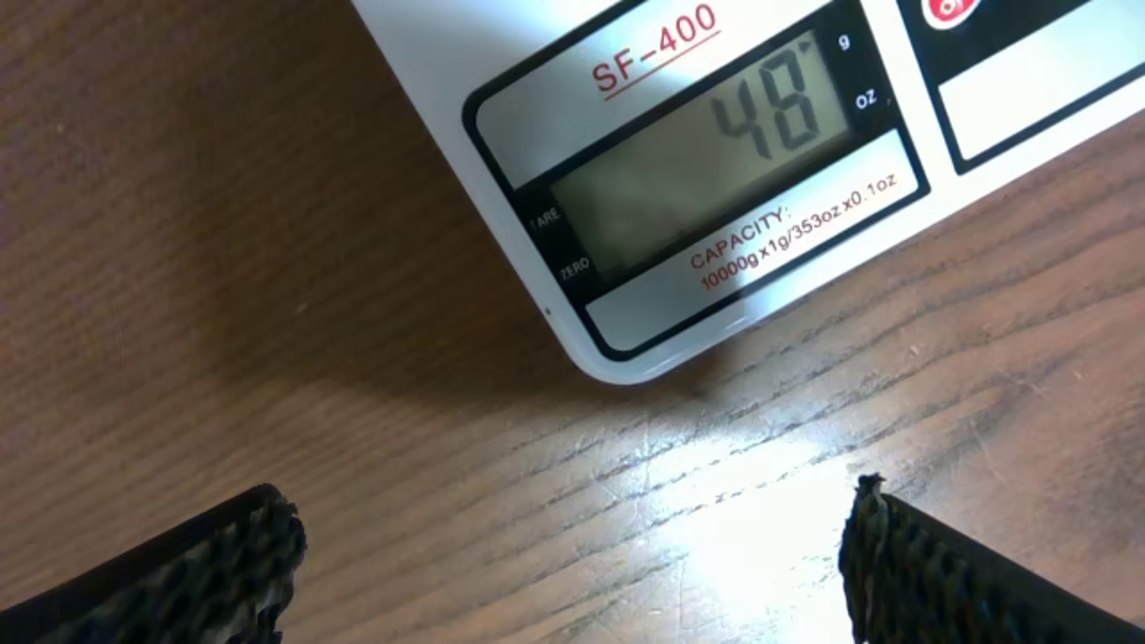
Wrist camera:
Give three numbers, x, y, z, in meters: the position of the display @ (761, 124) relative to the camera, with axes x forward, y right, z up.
(0.102, 0.033, 0.035)
